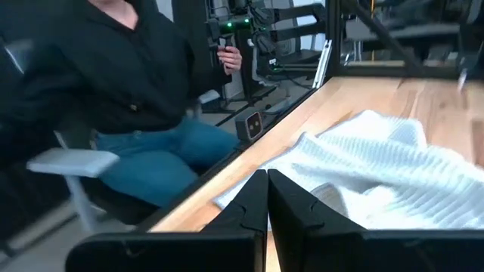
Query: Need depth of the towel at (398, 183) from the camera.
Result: 11.6 inches
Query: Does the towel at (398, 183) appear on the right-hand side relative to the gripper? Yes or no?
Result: Yes
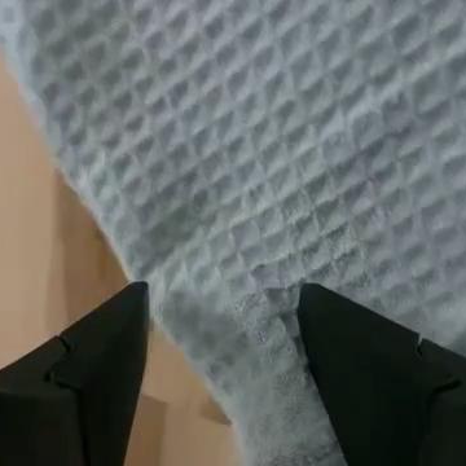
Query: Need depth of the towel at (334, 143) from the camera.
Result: 4.2 inches
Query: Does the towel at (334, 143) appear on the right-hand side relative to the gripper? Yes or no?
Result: Yes
